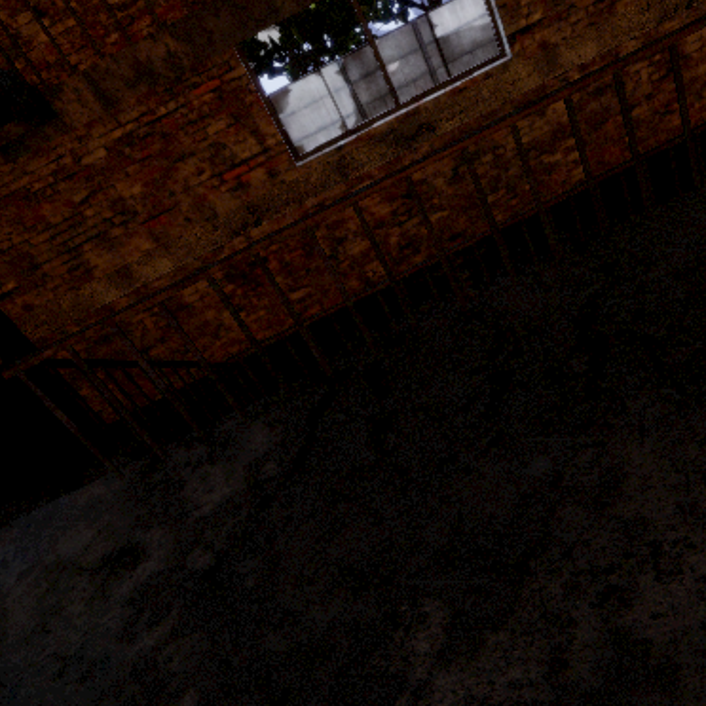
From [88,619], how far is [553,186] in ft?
21.3

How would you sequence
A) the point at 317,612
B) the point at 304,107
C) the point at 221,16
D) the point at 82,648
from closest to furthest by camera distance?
1. the point at 317,612
2. the point at 82,648
3. the point at 221,16
4. the point at 304,107

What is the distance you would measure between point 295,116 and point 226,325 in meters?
16.3

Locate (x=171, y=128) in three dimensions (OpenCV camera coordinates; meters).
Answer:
(-1.85, -2.35, 6.30)

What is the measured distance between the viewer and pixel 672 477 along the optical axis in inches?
72.8

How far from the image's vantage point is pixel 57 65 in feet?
19.4

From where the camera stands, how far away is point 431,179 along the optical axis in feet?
22.6

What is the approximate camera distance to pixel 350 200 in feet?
8.85

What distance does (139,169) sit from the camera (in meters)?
6.48

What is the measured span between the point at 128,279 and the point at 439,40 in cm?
1805

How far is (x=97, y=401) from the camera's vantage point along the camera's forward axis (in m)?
7.85

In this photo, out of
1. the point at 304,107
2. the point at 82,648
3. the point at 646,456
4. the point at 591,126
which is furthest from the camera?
the point at 304,107

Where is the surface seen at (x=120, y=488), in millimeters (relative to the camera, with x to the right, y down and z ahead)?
(-1198, 692, 3293)

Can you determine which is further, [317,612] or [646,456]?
[317,612]

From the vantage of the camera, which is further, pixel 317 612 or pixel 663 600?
pixel 317 612

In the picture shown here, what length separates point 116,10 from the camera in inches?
225

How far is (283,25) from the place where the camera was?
84.6 feet

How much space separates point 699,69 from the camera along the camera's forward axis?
6.57m

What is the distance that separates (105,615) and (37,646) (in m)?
0.32

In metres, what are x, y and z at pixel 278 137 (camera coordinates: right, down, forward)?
(-0.78, -2.33, 6.46)

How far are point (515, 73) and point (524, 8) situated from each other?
63 cm

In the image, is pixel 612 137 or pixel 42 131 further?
pixel 612 137

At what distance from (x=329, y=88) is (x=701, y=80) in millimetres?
16639
